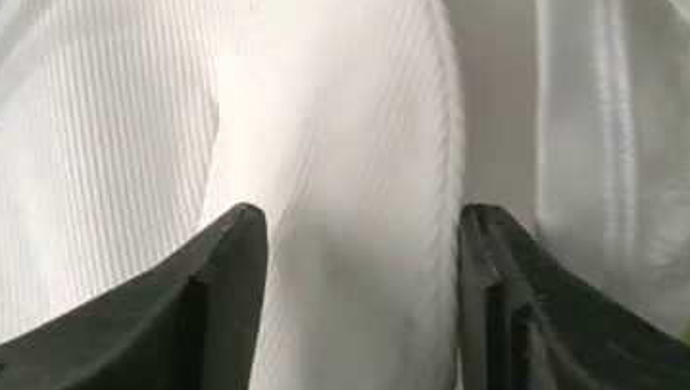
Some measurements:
Q: What's the distance to pixel (610, 187) from the camera position?
A: 0.130 metres
Q: How long would a straight line from pixel (469, 33) to pixel (120, 77) be?
A: 0.072 metres
Q: In this picture, how far from the camera is pixel (256, 387)?
A: 0.148 metres
Q: If you measured straight from pixel (610, 187) to pixel (256, 387) with a ruler, what would you get?
A: 0.069 metres
Q: Compute the depth of pixel (120, 77) in camera coordinates.
A: 0.173 metres
Q: How far does pixel (469, 33) lie from the point of view of this shot?
A: 0.162 metres
Q: For this image, determine the depth of pixel (444, 258).
A: 0.134 metres
